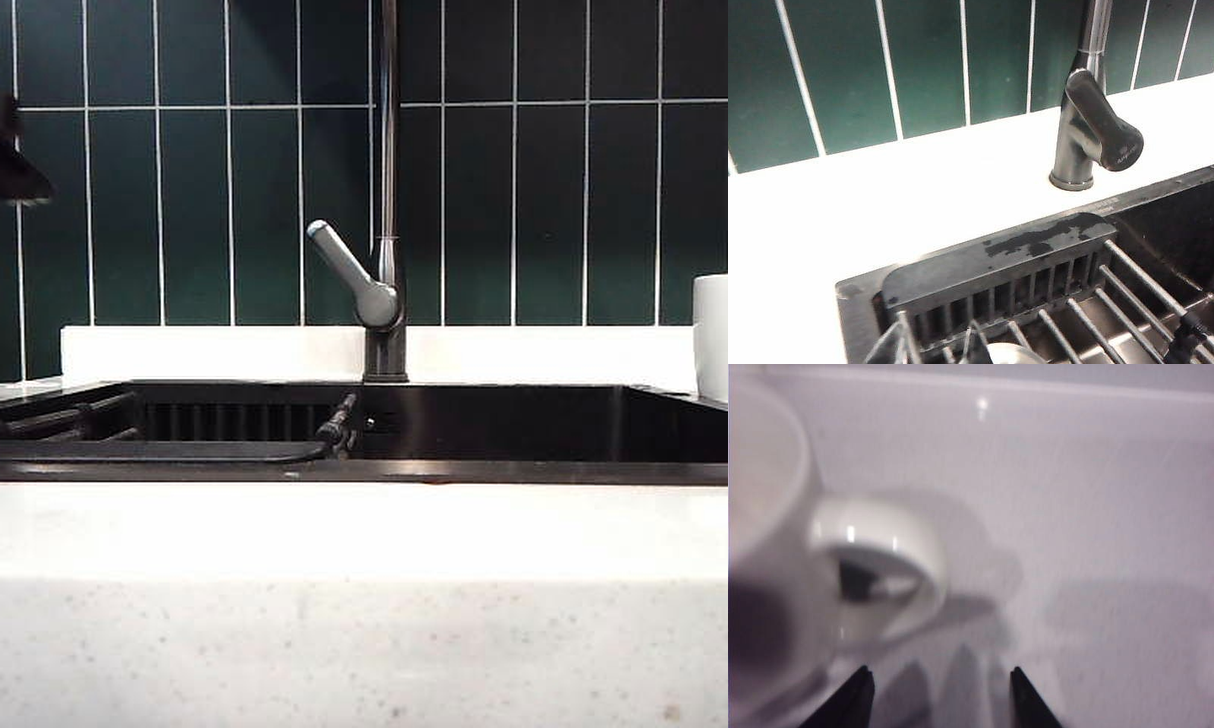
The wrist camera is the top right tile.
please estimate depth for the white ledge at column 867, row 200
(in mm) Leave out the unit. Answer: 408
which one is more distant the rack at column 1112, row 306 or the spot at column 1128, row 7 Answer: spot at column 1128, row 7
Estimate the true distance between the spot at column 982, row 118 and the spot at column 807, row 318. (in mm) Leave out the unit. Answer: 263
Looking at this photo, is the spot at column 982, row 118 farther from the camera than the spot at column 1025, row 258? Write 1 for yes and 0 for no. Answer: 1
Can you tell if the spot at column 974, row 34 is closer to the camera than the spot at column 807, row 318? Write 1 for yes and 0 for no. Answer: 0
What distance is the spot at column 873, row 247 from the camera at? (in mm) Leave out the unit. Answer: 346
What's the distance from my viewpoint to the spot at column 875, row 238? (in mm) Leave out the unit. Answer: 357
